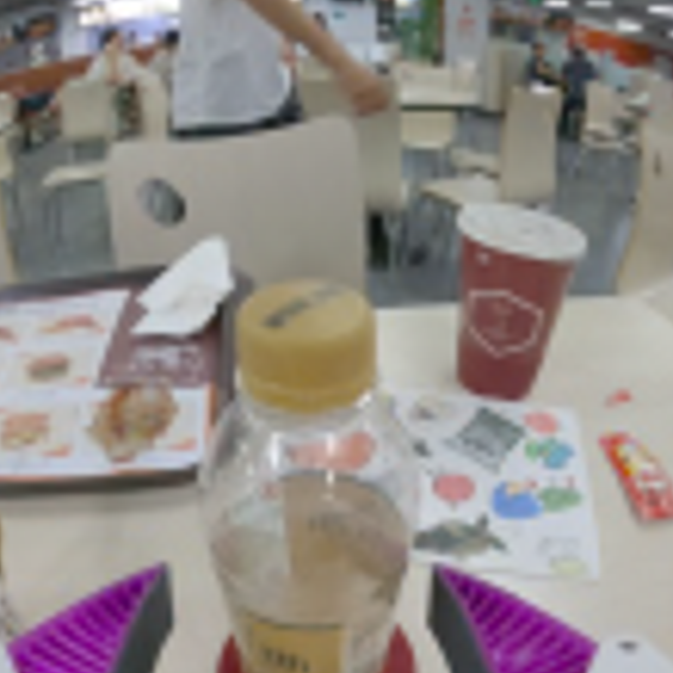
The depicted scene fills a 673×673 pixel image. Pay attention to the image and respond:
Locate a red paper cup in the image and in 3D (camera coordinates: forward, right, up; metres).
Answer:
(515, 293), at (0.326, 0.113, 0.028)

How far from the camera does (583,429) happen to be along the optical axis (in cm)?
35.3

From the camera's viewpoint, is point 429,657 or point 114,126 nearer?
point 429,657

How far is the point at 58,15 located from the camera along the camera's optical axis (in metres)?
5.536

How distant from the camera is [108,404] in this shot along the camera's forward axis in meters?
0.358

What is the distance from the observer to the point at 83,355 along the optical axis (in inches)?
16.12

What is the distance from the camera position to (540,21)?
5884 millimetres

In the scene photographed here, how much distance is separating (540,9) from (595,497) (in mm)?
7572

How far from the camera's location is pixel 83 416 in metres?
0.347

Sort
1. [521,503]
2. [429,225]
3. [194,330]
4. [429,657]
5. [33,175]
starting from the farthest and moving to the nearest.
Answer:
[33,175]
[429,225]
[194,330]
[521,503]
[429,657]

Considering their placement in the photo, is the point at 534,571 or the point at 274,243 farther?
the point at 274,243

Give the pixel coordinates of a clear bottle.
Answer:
(311, 521)

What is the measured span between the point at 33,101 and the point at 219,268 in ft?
20.620

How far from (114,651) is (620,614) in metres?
0.250

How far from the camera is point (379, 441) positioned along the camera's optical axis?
12.1cm

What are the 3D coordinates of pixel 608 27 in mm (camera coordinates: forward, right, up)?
(5714, 3742, 4261)

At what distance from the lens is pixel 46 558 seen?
25.0 cm

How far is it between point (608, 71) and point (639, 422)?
6536 millimetres

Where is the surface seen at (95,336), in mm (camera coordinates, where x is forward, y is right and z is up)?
(435, -208, 2)
